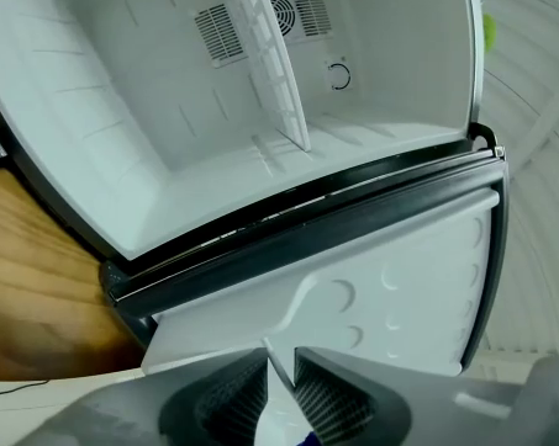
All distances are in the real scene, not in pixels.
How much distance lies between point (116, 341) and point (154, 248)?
0.119 meters

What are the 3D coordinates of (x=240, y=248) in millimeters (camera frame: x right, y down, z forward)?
(-30, 19, 138)

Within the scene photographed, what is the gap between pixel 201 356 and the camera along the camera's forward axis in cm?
10.3

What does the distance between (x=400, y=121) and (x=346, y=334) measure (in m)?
0.258

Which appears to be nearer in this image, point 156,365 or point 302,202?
point 156,365

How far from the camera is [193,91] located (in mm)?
259

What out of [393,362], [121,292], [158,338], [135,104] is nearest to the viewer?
[158,338]

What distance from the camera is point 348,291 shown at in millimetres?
156

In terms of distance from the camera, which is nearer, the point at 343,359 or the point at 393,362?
the point at 343,359

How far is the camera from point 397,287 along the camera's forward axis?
0.522 ft

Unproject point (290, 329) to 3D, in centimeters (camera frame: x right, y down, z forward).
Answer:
(1.1, 10.2, 16.1)

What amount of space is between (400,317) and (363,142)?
19.1 centimetres

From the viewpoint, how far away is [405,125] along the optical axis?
18.7cm

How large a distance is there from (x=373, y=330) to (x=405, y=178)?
157mm

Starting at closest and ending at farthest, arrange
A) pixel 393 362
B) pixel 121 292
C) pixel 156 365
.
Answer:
pixel 156 365 < pixel 121 292 < pixel 393 362

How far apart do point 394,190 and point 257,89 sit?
276 millimetres

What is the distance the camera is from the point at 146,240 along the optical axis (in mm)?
167

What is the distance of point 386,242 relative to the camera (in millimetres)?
129

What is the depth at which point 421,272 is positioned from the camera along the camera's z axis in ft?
0.519

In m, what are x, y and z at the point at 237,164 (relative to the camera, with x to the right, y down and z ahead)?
(-0.050, -0.071, 0.220)

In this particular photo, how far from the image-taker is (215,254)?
13.9 cm

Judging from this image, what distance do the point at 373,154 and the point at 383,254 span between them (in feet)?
0.312

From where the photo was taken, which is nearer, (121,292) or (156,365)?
(156,365)
